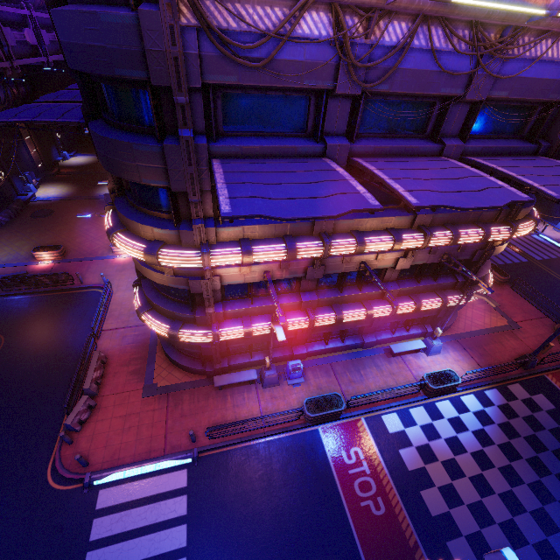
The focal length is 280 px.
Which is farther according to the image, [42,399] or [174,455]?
[42,399]

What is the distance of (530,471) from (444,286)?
10199 mm

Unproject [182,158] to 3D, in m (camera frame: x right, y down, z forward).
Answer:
(-3.10, -3.85, 8.89)

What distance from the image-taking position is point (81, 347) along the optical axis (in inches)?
719

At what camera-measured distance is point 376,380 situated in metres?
17.6

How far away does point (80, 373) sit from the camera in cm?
1583

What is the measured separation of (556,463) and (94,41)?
26.2 meters

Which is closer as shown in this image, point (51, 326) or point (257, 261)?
point (257, 261)

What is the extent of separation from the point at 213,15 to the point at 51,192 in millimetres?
38843

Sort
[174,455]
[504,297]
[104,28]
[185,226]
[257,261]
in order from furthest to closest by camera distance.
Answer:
1. [504,297]
2. [174,455]
3. [257,261]
4. [185,226]
5. [104,28]

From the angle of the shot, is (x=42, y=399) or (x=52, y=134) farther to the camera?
(x=52, y=134)

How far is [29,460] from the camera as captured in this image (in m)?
13.3

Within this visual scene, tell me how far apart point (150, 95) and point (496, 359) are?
24.5m

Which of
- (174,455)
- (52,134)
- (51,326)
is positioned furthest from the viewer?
(52,134)

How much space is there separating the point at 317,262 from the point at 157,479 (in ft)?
41.2

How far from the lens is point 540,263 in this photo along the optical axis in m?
29.7

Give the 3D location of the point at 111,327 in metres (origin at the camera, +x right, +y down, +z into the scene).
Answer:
(-11.67, 3.31, 19.41)

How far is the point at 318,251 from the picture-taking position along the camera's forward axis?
11.9 meters

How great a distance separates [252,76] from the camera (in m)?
8.21

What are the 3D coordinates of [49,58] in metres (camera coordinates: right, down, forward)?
(-15.30, -14.72, 18.58)

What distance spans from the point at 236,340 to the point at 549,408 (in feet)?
63.9

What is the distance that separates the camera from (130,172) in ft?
31.3

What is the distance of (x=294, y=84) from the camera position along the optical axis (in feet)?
28.2
